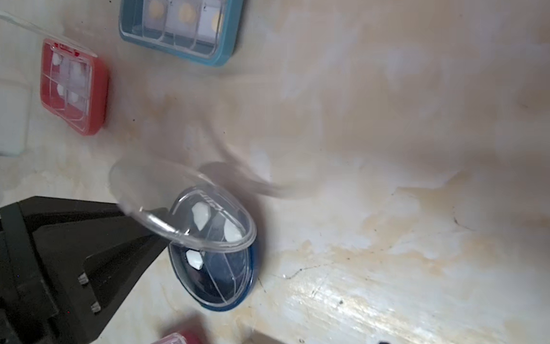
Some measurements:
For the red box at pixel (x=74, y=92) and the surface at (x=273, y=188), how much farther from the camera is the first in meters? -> 0.127m.
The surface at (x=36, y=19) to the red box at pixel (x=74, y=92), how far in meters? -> 0.156m.
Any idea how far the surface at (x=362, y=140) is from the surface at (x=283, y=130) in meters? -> 0.047m.
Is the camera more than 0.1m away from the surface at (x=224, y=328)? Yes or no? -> Yes.
